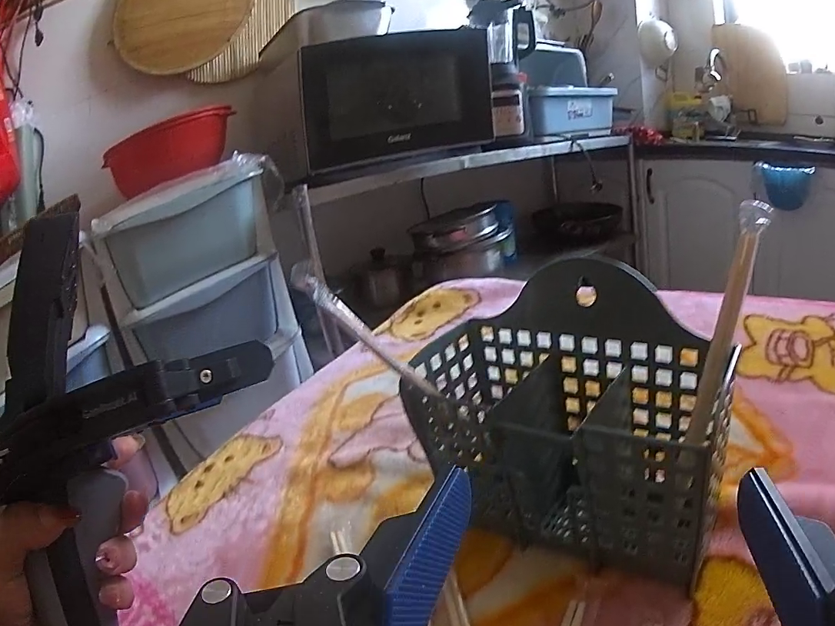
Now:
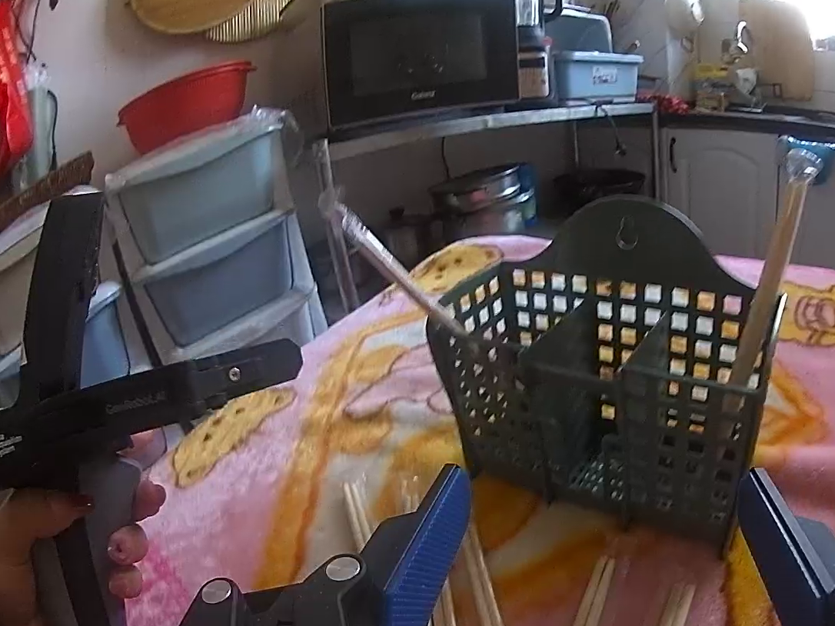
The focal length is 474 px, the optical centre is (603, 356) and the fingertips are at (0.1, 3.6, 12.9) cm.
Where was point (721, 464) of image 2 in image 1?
[682, 512]
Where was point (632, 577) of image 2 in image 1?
[602, 618]
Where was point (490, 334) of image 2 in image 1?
[461, 389]
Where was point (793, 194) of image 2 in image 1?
[745, 244]
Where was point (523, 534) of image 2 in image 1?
[499, 579]
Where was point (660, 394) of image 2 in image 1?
[618, 452]
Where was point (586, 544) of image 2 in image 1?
[558, 587]
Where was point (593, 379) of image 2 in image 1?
[555, 436]
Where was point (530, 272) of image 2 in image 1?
[498, 329]
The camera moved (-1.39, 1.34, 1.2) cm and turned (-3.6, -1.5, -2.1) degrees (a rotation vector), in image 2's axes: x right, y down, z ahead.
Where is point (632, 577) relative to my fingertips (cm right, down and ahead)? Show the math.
In image 1: (602, 618)
Lens distortion: too large to triangulate
Estimated depth: about 22.4 cm
Right of the camera: about 1.5 cm
Down from the camera: about 11.3 cm
Offset = (right, down, depth) - fingertips = (1.5, 11.3, 22.4) - (0.1, 3.6, 12.9) = (1.4, 7.7, 9.5) cm
Between the fingers? no
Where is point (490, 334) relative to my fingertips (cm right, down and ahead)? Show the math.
In image 1: (461, 389)
Lens distortion: too large to triangulate
Estimated depth: about 29.3 cm
Right of the camera: about -7.2 cm
Down from the camera: about -1.4 cm
Offset = (right, down, depth) - fingertips = (-7.2, -1.4, 29.3) - (0.1, 3.6, 12.9) = (-7.3, -5.0, 16.4) cm
Between the fingers? no
